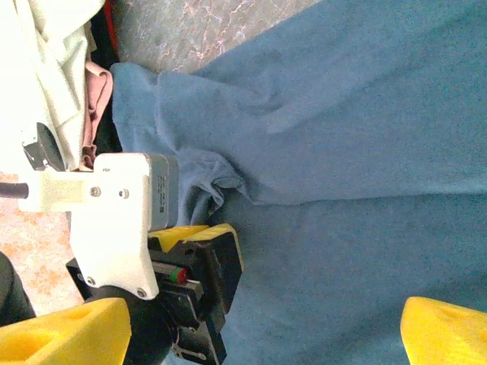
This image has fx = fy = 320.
In gripper-forward terms, how far away is the blue cloth @ (352, 138) from the tips?

about 122 mm

Do I correct left or right to get aligned with the blue cloth @ (352, 138)?

right

how about the blue cloth @ (352, 138), up or down from the tool axis in the gripper cam?

up

